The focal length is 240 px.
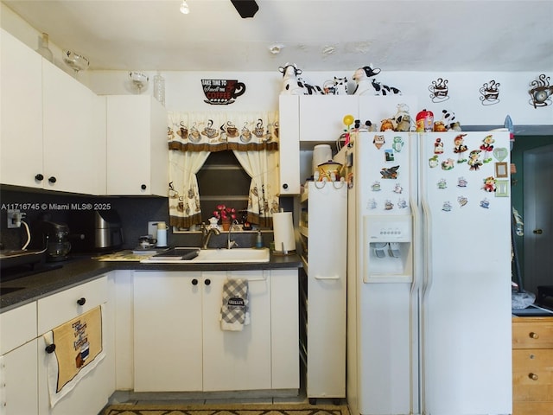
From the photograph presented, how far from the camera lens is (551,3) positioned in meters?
1.45

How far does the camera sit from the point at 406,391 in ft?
4.38

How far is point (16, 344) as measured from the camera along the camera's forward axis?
0.97 meters

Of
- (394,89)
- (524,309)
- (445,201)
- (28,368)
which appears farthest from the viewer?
(394,89)

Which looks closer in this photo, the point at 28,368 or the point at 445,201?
the point at 28,368

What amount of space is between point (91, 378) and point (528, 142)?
15.4ft

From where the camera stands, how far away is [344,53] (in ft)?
6.31

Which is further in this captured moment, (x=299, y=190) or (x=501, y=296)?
(x=299, y=190)

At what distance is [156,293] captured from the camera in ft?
5.07

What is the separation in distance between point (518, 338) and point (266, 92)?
256 cm

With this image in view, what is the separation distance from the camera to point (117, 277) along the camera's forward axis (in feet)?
5.11

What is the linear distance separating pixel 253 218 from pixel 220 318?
893mm

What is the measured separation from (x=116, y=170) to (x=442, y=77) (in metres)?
2.98

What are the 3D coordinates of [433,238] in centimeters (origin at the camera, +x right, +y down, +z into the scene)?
(88, 17, 133)

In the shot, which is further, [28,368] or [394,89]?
[394,89]

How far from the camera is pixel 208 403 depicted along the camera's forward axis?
1.59 metres

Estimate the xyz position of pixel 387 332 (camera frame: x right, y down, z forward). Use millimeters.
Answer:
(623, 701, 1333)

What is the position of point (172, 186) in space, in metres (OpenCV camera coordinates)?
(-0.95, -0.19, 2.16)

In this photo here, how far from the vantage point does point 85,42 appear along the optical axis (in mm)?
1803

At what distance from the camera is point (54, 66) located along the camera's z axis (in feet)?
4.72

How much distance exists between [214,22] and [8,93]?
122 centimetres

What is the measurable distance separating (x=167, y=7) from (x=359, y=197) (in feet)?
5.45

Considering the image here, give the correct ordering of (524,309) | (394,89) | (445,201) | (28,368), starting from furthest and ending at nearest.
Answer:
1. (394,89)
2. (524,309)
3. (445,201)
4. (28,368)
